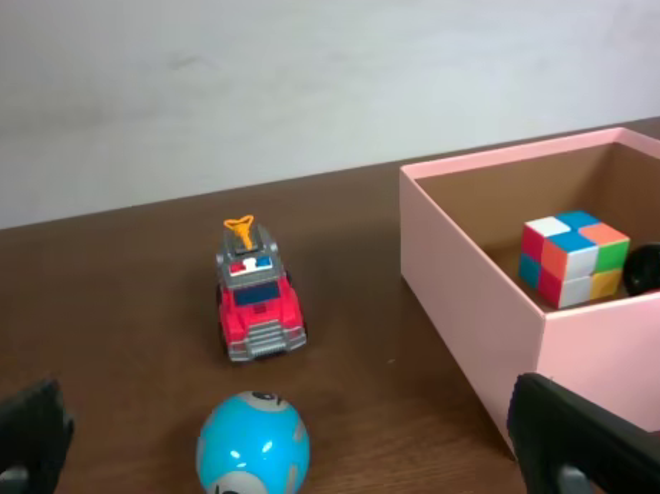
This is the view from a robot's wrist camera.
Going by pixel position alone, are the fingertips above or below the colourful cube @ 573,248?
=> below
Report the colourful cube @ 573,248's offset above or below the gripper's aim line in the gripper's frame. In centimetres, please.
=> down: 7.9 centimetres
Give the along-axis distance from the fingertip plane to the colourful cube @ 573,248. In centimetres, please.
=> 22.2 centimetres
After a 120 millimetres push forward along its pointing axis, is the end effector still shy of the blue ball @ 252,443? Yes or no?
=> no
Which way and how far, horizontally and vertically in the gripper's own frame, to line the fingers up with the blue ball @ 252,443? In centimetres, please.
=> left: 1.9 centimetres, down: 11.8 centimetres
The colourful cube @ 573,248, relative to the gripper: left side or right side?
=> right
